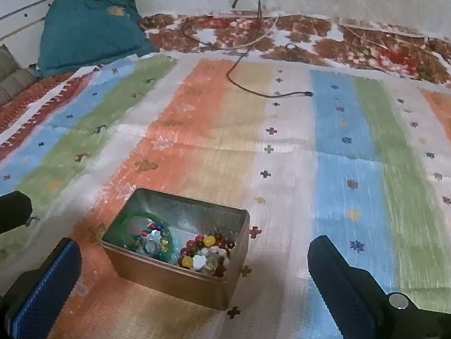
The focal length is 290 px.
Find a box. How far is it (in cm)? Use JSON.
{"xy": [182, 213], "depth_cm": 34.6}
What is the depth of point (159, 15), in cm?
111.4
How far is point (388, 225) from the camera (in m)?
0.338
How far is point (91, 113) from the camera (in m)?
0.633
